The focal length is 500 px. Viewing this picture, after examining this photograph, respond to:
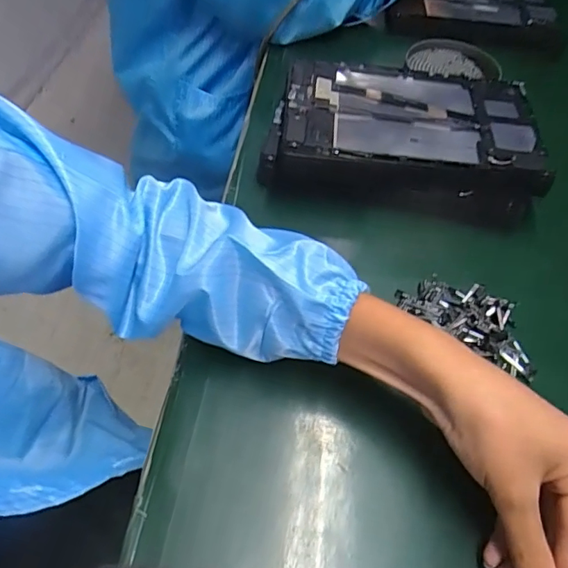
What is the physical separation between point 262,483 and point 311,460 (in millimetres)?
34

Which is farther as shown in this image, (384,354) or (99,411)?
(99,411)

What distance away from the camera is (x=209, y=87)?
0.719 metres

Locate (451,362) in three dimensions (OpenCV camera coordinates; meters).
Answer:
(0.093, 0.044, 0.277)

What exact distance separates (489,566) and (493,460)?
6.9 centimetres

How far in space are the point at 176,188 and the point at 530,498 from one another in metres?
0.286

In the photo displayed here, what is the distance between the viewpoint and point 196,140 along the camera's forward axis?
2.486 feet

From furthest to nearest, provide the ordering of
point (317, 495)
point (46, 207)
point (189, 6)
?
point (189, 6), point (317, 495), point (46, 207)

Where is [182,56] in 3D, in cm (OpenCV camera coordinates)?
(-14.2, -32.0, 70.2)

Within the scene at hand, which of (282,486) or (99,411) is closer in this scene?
(282,486)

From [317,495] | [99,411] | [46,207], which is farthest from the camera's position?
[99,411]

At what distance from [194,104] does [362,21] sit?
0.265 metres

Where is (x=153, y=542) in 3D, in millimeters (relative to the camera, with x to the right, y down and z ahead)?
(-74, 146, 286)

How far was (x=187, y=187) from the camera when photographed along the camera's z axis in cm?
35.8

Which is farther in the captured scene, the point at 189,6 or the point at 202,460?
the point at 189,6

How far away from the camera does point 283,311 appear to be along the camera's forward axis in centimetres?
31.6

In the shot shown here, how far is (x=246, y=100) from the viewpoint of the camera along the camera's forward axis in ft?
2.319

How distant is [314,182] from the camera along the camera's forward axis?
456 millimetres

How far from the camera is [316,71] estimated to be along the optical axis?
0.503 m

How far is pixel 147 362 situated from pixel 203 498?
3.804ft

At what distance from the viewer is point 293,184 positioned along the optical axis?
1.537 feet

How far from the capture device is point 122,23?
0.712 meters

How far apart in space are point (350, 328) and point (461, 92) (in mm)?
346
